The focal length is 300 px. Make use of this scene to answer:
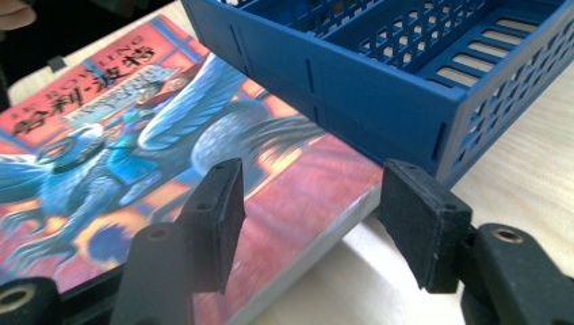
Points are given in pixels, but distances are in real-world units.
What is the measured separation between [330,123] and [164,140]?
0.101 m

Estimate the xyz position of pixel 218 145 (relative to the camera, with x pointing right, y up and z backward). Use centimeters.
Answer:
(-3.5, 0.8, -15.1)

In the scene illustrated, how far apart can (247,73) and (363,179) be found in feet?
0.541

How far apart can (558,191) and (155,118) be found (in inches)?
9.70

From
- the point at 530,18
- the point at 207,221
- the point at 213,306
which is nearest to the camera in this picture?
the point at 207,221

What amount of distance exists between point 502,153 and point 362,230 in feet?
0.367

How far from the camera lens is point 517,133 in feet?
0.672

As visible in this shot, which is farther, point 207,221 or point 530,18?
point 530,18

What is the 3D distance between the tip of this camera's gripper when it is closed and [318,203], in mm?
12

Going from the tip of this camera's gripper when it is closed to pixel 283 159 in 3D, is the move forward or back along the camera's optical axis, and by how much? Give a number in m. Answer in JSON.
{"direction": "forward", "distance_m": 0.024}

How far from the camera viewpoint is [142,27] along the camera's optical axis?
0.245 m

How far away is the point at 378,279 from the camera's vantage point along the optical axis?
164 millimetres

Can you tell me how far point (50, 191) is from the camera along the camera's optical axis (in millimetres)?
156

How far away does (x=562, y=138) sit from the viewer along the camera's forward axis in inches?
7.72

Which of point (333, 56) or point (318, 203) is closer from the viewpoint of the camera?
point (318, 203)

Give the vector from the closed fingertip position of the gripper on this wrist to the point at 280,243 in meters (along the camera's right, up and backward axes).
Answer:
(-0.011, -0.024, 0.001)

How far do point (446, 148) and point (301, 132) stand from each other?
0.065m

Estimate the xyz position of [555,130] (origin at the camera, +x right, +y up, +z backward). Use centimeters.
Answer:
(18.5, 2.1, -20.1)

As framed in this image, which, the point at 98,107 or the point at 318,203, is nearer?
the point at 318,203

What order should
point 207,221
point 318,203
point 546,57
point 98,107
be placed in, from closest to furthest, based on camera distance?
1. point 207,221
2. point 318,203
3. point 546,57
4. point 98,107

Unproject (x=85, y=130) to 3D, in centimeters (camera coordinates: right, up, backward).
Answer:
(-12.7, 2.0, -18.5)

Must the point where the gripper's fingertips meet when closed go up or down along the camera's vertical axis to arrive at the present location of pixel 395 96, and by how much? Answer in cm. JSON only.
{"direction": "up", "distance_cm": 3.6}

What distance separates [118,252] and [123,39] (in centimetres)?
19.2

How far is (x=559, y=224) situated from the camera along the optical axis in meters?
0.164

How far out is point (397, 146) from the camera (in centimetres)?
15.3

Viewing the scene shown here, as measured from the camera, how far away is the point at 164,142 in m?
0.162

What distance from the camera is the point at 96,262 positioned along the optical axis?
0.405 ft
